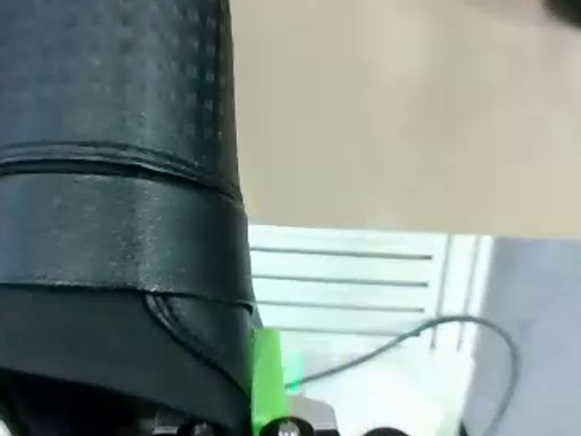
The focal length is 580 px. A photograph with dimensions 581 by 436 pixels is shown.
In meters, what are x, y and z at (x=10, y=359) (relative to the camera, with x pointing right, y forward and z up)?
(-0.048, 0.090, -0.025)

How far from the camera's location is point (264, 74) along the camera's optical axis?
1.283 ft

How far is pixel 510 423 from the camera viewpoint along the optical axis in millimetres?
1578

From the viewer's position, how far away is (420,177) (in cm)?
41.5

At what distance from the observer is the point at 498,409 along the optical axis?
1.561 m

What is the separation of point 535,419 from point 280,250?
1363mm

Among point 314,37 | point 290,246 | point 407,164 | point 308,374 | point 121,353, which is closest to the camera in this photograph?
point 121,353

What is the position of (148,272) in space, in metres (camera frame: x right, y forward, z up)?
(-0.024, 0.098, -0.009)

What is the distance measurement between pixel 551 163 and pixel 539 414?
1.426 m

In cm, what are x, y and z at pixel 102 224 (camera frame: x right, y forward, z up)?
(-3.2, 9.7, -0.1)

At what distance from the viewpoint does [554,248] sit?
1397 millimetres

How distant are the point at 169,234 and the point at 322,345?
1.753 ft

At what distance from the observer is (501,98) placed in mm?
395

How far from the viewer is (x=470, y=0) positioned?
1.220 feet

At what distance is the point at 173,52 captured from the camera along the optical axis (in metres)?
0.108

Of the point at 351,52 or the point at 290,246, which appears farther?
the point at 290,246

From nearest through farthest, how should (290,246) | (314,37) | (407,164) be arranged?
(314,37), (407,164), (290,246)

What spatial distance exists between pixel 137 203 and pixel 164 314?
0.020 m

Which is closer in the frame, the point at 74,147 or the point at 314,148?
the point at 74,147

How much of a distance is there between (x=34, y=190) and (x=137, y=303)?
0.027 meters

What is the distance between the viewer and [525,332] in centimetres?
147.7

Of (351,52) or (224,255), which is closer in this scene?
(224,255)
